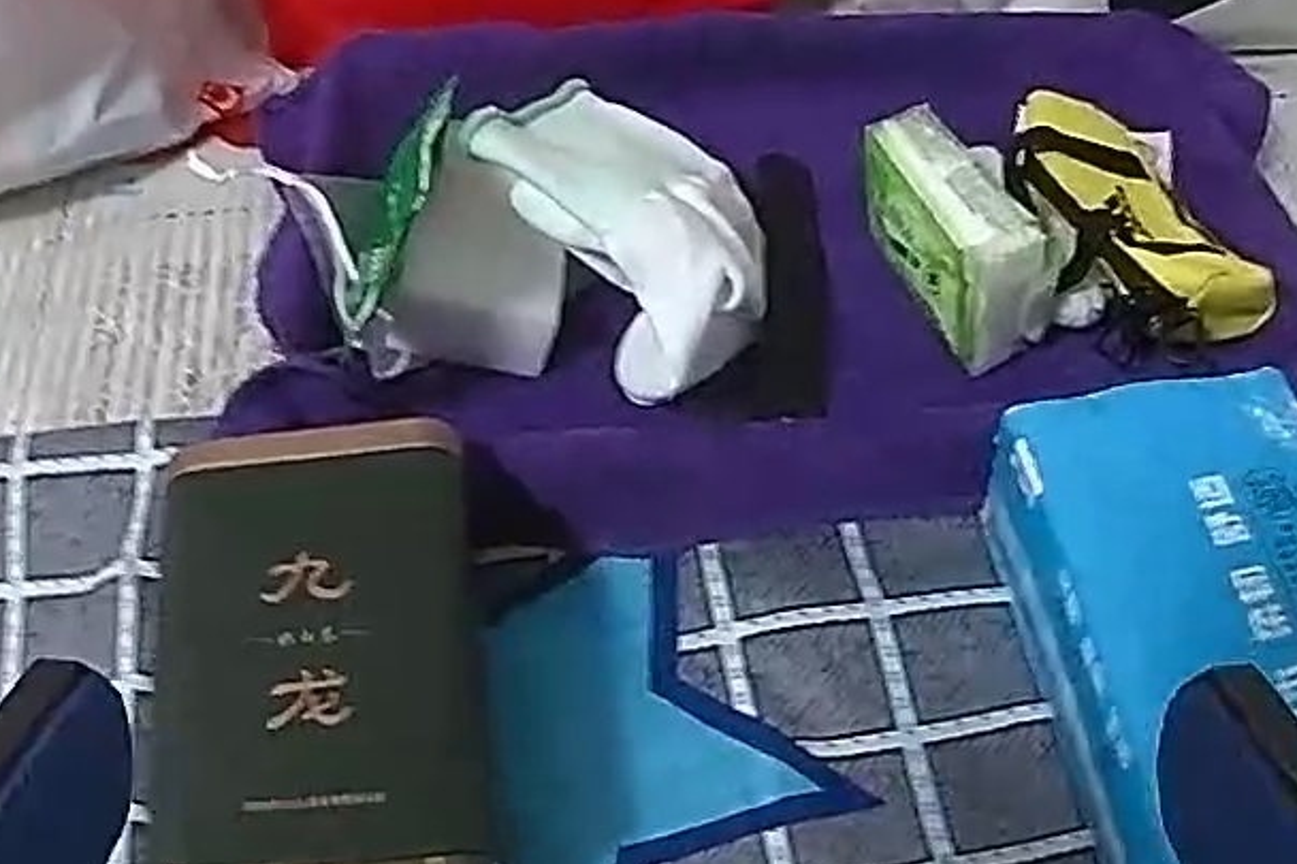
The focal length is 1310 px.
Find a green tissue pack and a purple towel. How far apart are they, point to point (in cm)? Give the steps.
Green tissue pack: at (958, 240), depth ~ 38.7 cm
Purple towel: at (884, 432), depth ~ 36.1 cm
Offset in the image plane ~ 6.2 cm
Depth offset = 38.7 - 36.1 = 2.6 cm
Distance = sqrt(offset in the image plane**2 + depth offset**2) = sqrt(6.2**2 + 2.6**2) = 6.7 cm
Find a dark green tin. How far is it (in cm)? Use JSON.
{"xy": [323, 681], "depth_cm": 28.0}
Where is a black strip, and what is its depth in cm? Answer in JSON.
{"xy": [792, 304], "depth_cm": 43.7}
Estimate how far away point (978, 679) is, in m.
0.343
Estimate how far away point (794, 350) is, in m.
0.423
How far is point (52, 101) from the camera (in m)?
0.456
